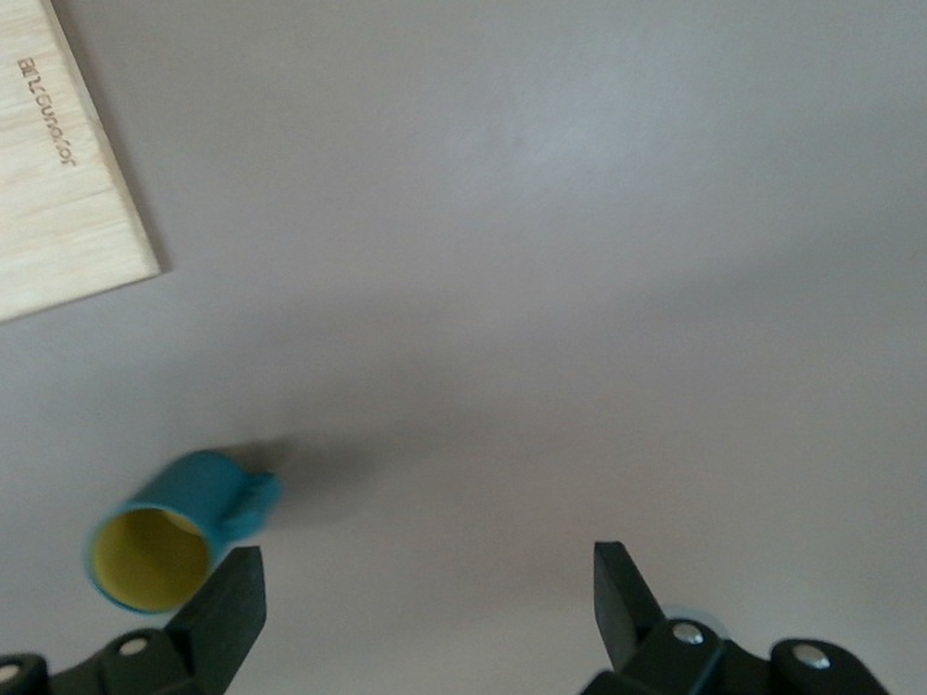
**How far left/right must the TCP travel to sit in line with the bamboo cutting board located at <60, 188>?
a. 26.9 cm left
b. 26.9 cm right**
a. 26.9 cm left

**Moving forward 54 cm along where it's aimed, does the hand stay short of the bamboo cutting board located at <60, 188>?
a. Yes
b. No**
b. No

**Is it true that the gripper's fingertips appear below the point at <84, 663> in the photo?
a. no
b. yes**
a. no

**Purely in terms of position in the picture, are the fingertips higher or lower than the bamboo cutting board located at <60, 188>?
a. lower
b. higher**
a. lower

